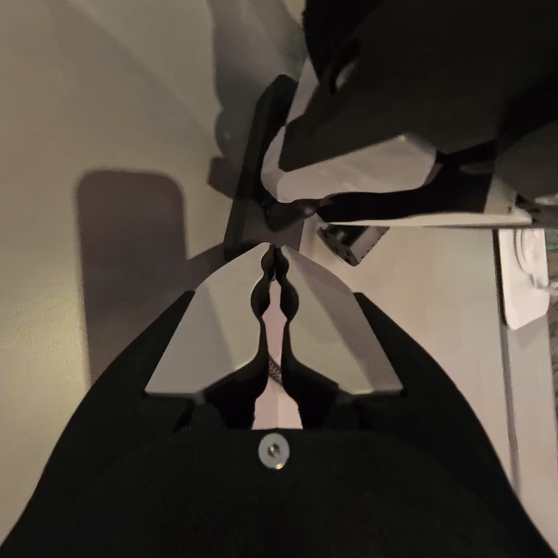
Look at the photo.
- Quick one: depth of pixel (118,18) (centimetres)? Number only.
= 12.9
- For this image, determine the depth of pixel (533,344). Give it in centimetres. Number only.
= 41.1
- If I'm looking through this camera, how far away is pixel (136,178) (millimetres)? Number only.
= 135
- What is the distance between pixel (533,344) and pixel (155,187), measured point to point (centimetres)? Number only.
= 54.8
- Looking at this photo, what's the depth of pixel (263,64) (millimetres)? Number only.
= 172
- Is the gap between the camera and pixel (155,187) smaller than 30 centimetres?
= yes
